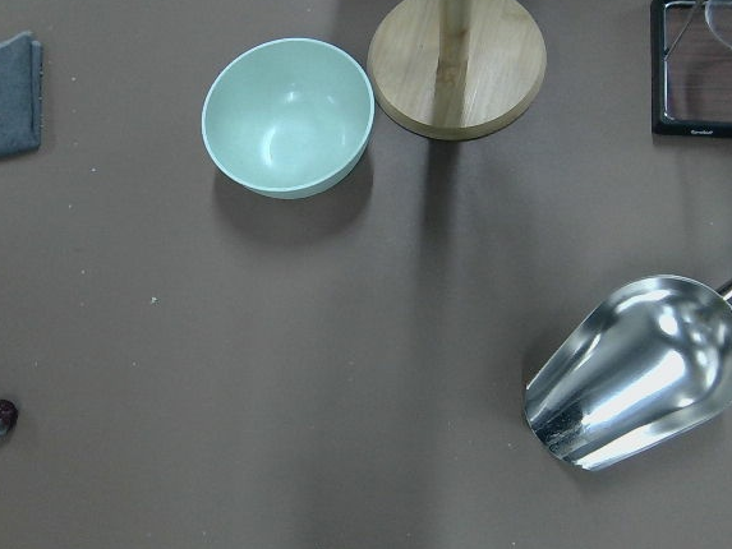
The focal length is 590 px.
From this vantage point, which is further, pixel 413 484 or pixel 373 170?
pixel 373 170

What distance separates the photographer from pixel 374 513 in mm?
416

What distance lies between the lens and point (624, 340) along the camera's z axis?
0.41m

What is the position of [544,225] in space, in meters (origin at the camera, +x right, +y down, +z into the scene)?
(0.140, -0.038, 0.463)

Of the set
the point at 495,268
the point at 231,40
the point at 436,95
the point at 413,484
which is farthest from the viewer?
the point at 231,40

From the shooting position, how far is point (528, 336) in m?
0.44

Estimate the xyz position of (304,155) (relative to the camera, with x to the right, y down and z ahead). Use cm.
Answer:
(-5.1, -10.0, 49.1)

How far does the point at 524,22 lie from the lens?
0.51 meters

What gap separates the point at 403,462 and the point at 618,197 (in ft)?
0.86

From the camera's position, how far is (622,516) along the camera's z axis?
400mm

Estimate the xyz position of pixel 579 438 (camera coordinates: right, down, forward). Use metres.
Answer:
(0.144, 0.111, 0.402)

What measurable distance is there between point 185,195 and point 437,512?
0.32 meters

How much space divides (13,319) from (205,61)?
28.0 cm

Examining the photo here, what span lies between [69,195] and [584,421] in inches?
17.94

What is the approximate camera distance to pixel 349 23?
535 millimetres

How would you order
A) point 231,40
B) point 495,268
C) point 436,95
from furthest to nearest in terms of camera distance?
point 231,40, point 436,95, point 495,268

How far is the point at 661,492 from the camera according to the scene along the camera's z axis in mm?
402

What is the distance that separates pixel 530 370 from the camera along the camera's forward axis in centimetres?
43.3

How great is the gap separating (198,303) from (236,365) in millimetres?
61

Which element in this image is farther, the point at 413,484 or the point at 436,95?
the point at 436,95

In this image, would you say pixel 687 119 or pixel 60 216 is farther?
pixel 60 216

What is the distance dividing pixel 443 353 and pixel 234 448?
0.561 ft

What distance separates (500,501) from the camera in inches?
16.17
